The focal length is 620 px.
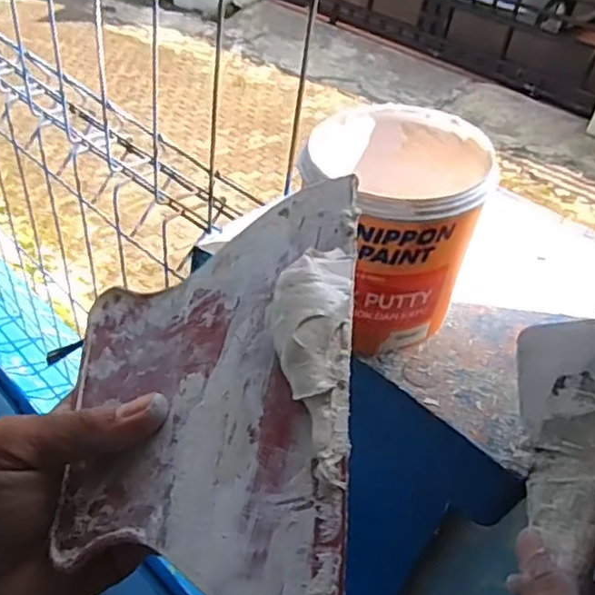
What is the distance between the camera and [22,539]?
22.7cm

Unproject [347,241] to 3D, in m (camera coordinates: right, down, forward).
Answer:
(0.017, -0.019, 0.244)

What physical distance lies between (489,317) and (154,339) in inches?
10.66

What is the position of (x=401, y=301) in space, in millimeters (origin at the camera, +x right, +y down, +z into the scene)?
(61, 5, 393)

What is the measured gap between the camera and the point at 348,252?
0.24 metres

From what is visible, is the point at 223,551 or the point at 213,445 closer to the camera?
the point at 223,551

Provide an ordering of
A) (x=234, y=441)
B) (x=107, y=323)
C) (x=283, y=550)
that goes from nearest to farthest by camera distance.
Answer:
(x=283, y=550) → (x=234, y=441) → (x=107, y=323)

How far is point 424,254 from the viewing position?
37.0cm

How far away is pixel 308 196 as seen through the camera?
26.5cm

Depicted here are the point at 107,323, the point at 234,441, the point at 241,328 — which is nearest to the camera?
the point at 234,441

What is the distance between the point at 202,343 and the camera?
24.9cm

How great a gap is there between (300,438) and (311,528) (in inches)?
1.21

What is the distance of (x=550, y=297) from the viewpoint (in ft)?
1.57

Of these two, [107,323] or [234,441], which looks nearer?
[234,441]

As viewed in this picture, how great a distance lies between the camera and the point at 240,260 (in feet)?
0.86

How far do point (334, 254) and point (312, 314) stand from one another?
0.110 feet

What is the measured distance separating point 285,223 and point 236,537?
0.13 meters

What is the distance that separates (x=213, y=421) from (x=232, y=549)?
5.1cm

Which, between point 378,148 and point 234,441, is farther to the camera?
point 378,148

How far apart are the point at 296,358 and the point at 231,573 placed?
0.07 m

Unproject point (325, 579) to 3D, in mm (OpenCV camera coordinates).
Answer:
(9, 80, 169)

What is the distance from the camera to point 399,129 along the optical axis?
43.7 centimetres

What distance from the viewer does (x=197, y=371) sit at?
0.24 meters
